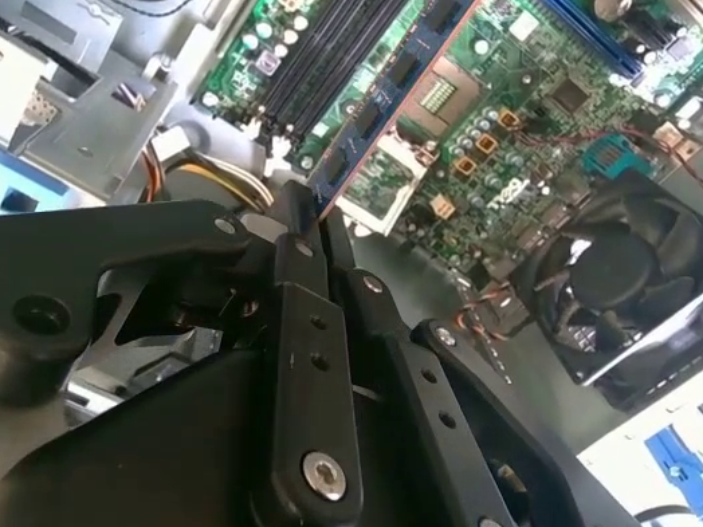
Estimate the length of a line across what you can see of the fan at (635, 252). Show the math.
Physical span ≈ 9.0 cm
Endpoints: (540, 326), (691, 210)
Span in the image = √((691 - 540)² + (326 - 210)²) = 190 px
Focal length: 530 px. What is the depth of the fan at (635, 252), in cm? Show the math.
Distance = focal length × physical span / span in the image = 530 × 9.0 / 190 = 25.1 cm
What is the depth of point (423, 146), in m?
0.329
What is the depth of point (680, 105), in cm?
32.0
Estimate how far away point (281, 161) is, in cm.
34.1
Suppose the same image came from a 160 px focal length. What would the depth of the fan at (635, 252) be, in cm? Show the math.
Distance = focal length × physical span / span in the image = 160 × 9.0 / 190 = 7.6 cm
